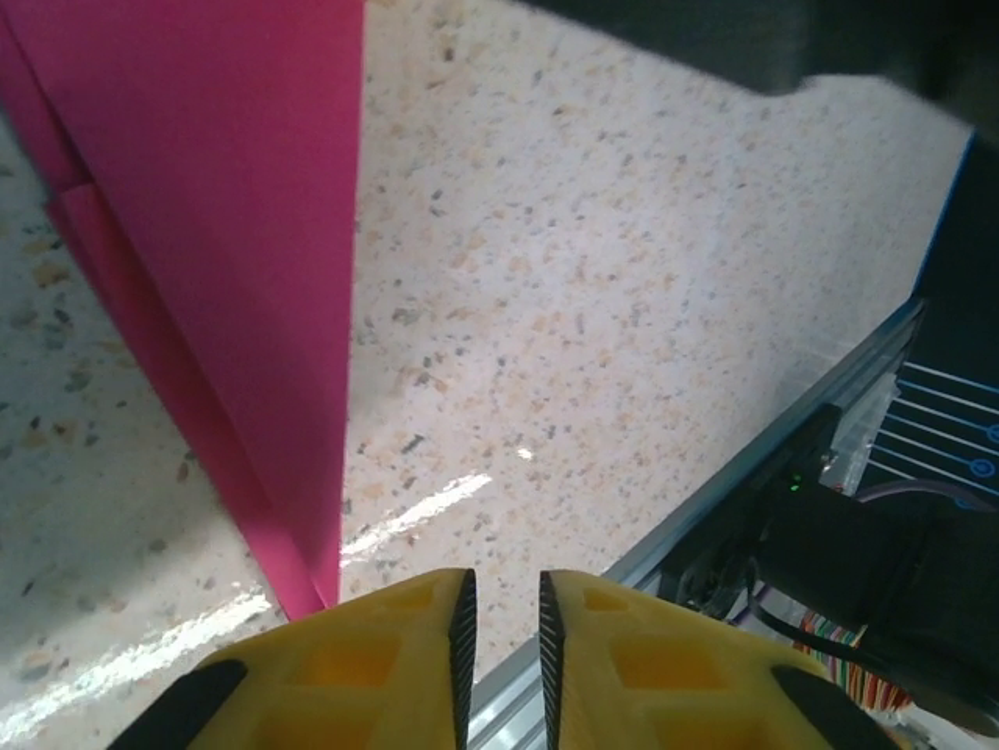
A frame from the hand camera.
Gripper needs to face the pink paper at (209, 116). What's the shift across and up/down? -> Approximately 1.5 in to the left and 2.6 in up.
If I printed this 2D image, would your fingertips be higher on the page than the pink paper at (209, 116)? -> No.
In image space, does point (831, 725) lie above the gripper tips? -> No.
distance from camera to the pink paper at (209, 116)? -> 3.0 in from the camera.
